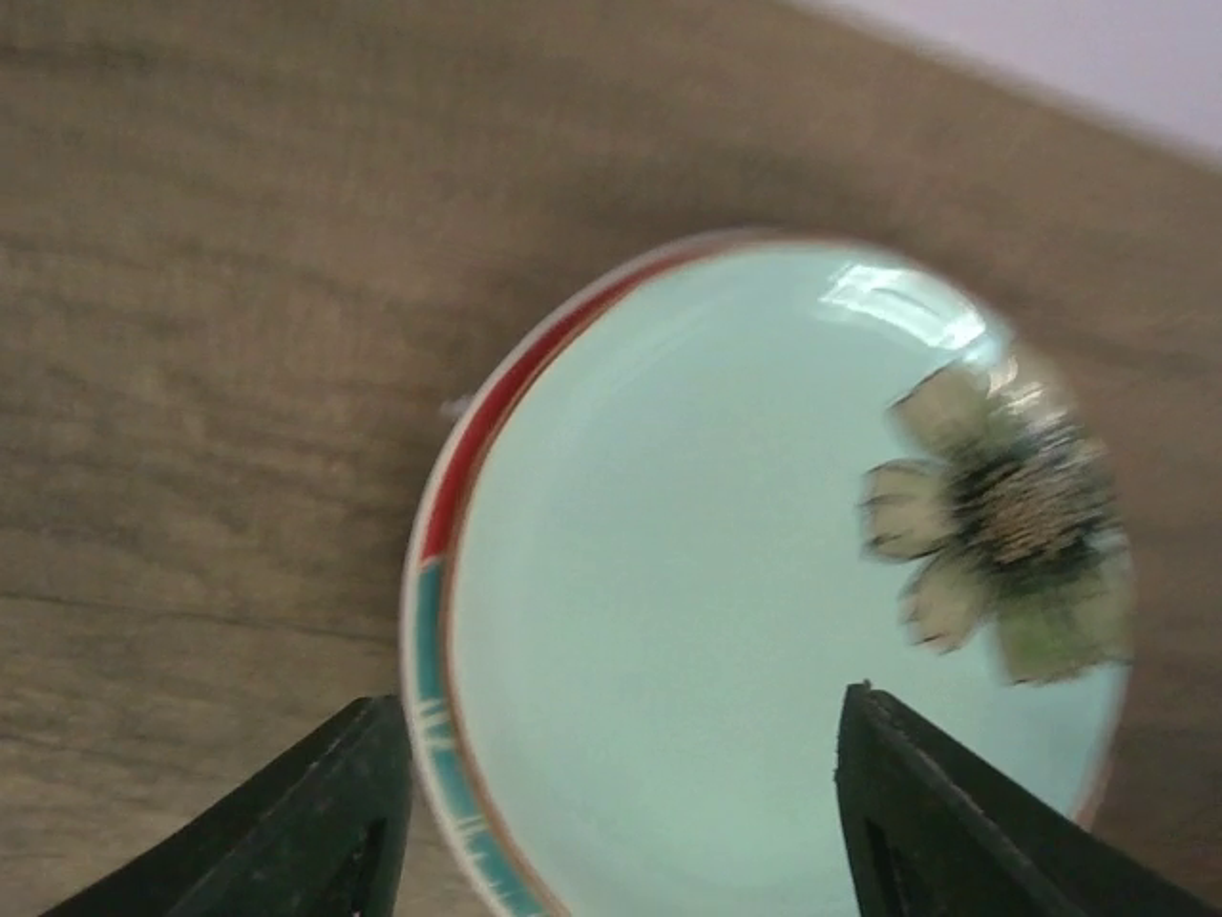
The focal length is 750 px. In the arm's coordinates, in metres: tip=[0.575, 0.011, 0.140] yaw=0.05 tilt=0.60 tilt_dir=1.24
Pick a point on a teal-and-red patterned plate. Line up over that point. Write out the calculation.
Teal-and-red patterned plate: at (436, 631)
Spot straight below the gripper: (532, 653)
Gap right in the picture ≈ -0.023 m
Gap up in the picture ≈ 0.005 m
Picture right, in the arm's axes = (cos(yaw), sin(yaw)) = (cos(0.05), sin(0.05)) = (0.999, 0.050)
Picture up, in the arm's axes = (-sin(yaw), cos(yaw)) = (-0.050, 0.999)
Move = gap right * picture right + gap up * picture up = -0.023 * (0.999, 0.050) + 0.005 * (-0.050, 0.999) = (-0.023, 0.004) m
Target = tip + move = (0.575, 0.011) + (-0.023, 0.004) = (0.552, 0.015) m
Length of the move = sqrt((-0.023)^2 + 0.004^2) = 0.023 m
Lined up to begin with (within 0.02 m)? 0.023 >= 0.02, so no
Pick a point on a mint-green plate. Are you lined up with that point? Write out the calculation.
Mint-green plate: at (726, 574)
Spot straight below the gripper: (532, 653)
Gap right in the picture ≈ 0.054 m
Gap up in the picture ≈ 0.017 m
Picture right, in the arm's axes = (cos(yaw), sin(yaw)) = (cos(0.05), sin(0.05)) = (0.999, 0.050)
Picture up, in the arm's axes = (-sin(yaw), cos(yaw)) = (-0.050, 0.999)
Move = gap right * picture right + gap up * picture up = 0.054 * (0.999, 0.050) + 0.017 * (-0.050, 0.999) = (0.053, 0.020) m
Target = tip + move = (0.575, 0.011) + (0.053, 0.020) = (0.628, 0.031) m
Length of the move = sqrt(0.053^2 + 0.020^2) = 0.057 m
Lined up (within 0.02 m)? 0.057 >= 0.02, so no
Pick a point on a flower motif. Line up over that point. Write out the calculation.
Flower motif: at (1032, 512)
Spot straight below the gripper: (532, 653)
Gap right in the picture ≈ 0.151 m
Gap up in the picture ≈ 0.034 m
Picture right, in the arm's axes = (cos(yaw), sin(yaw)) = (cos(0.05), sin(0.05)) = (0.999, 0.050)
Picture up, in the arm's axes = (-sin(yaw), cos(yaw)) = (-0.050, 0.999)
Move = gap right * picture right + gap up * picture up = 0.151 * (0.999, 0.050) + 0.034 * (-0.050, 0.999) = (0.149, 0.042) m
Target = tip + move = (0.575, 0.011) + (0.149, 0.042) = (0.724, 0.053) m
Length of the move = sqrt(0.149^2 + 0.042^2) = 0.155 m
Lined up to begin with (within 0.02 m)? 0.155 >= 0.02, so no
